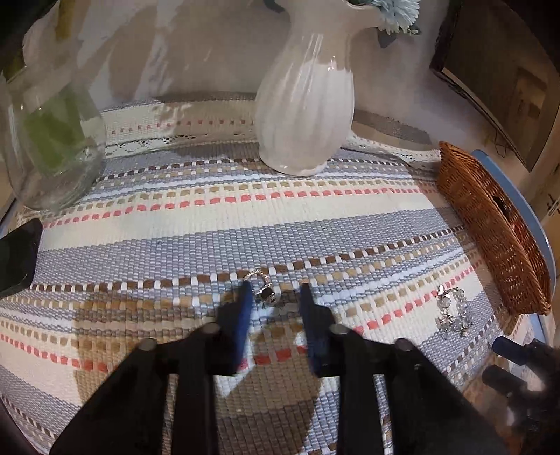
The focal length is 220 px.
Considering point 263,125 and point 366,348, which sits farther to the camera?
point 263,125

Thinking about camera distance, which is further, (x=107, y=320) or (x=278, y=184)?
(x=278, y=184)

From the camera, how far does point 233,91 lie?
232 millimetres

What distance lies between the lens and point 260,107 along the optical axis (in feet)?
0.531

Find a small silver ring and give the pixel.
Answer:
(265,292)

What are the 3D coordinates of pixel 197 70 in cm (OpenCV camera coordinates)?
(-10.2, -20.3, 19.8)

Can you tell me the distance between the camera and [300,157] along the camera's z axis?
0.606ft

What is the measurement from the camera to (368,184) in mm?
222

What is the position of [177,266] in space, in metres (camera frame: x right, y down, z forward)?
(-0.067, 0.023, 0.131)

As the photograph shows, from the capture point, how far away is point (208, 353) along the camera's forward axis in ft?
0.210

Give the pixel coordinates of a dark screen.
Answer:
[497,76]

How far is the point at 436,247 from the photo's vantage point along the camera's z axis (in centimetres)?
18.4

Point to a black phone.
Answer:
[17, 255]

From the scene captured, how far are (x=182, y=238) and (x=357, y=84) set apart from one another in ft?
1.044

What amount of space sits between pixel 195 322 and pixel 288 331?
0.055 m

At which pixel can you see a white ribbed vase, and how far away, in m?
(304,105), 0.142 m

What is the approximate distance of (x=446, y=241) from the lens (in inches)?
7.55

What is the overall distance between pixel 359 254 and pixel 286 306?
0.239 ft

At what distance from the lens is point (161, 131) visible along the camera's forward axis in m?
0.205

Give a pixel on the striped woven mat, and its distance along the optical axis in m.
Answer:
(210, 238), 0.149 m

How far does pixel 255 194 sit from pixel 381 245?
118mm

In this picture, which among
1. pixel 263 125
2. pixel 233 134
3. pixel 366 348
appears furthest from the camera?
pixel 233 134

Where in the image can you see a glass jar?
(48, 139)
